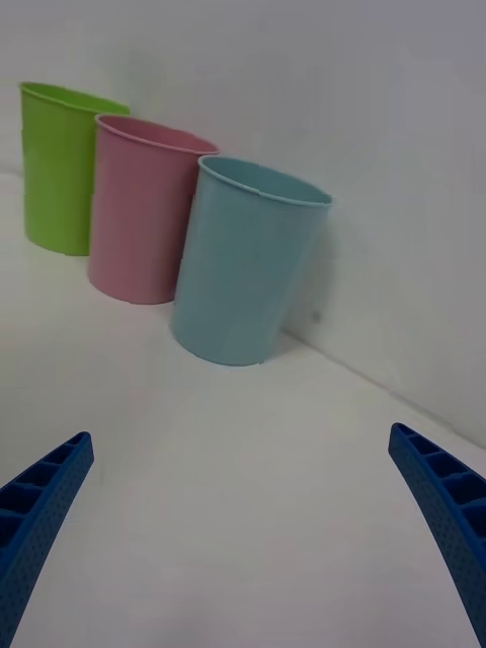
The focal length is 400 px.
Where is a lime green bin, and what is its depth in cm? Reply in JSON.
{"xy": [58, 171], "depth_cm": 57.7}
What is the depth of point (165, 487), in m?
0.340
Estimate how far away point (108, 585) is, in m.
0.266
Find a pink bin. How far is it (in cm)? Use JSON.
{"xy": [141, 212], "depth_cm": 49.8}
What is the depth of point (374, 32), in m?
0.448
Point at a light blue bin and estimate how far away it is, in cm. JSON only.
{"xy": [249, 268], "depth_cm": 43.6}
